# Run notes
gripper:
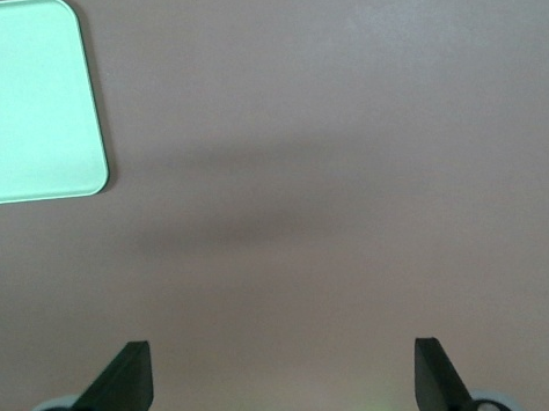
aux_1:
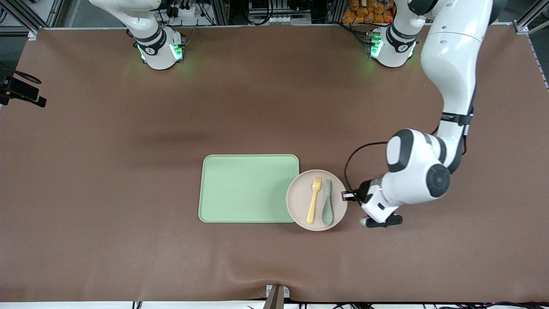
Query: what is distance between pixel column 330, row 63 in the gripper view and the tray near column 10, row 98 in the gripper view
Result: 441 mm
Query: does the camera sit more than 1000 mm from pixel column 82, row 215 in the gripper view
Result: no
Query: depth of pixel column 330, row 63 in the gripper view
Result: 571 mm
